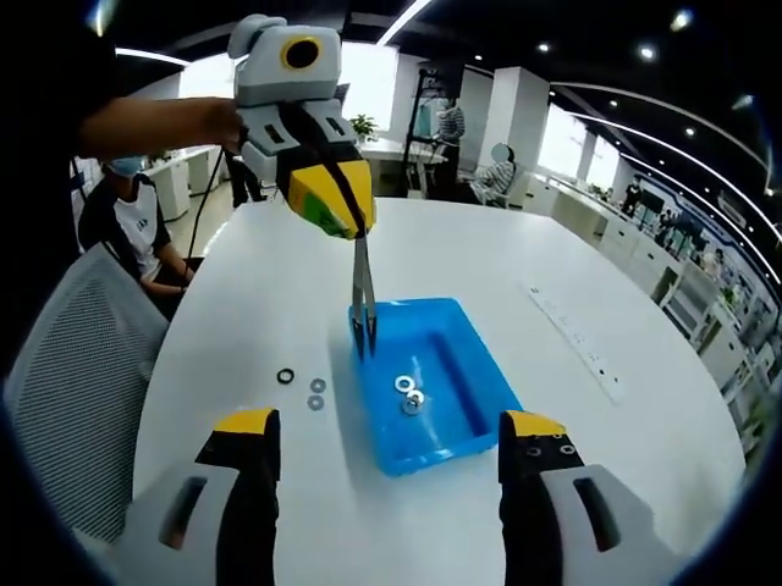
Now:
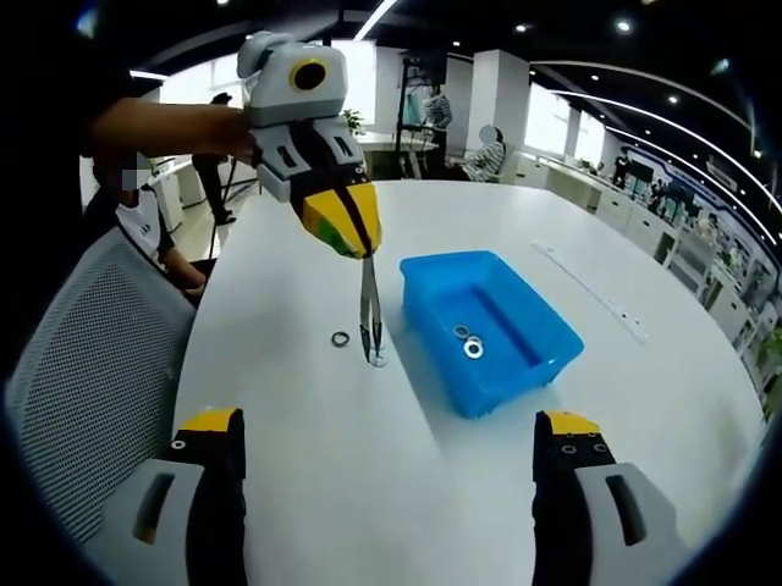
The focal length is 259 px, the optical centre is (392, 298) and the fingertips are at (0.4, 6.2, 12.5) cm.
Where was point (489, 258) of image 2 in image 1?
[451, 306]
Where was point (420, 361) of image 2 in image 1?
[355, 411]
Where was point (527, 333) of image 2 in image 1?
[476, 393]
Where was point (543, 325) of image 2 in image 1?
[491, 390]
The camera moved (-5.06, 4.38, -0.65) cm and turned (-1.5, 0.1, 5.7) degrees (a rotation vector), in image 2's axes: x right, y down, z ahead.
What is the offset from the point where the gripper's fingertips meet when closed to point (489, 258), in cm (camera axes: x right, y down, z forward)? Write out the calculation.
Same point in image 1: (451, 306)
Lens distortion: too large to triangulate
Depth ~ 29.4 cm
Right of the camera ~ 11.7 cm
Down from the camera ~ -4.8 cm
Offset = (right, down, depth) - fingertips = (11.7, -4.8, 29.4) - (0.4, 6.2, 12.5) = (11.3, -11.0, 16.9) cm
Between the fingers? no
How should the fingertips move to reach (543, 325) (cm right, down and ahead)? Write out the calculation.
Same point in image 1: (491, 390)
Lens distortion: too large to triangulate
Depth ~ 22.4 cm
Right of the camera ~ 14.9 cm
Down from the camera ~ 2.7 cm
Offset = (right, down, depth) - fingertips = (14.9, 2.7, 22.4) - (0.4, 6.2, 12.5) = (14.5, -3.5, 9.9) cm
Between the fingers? no
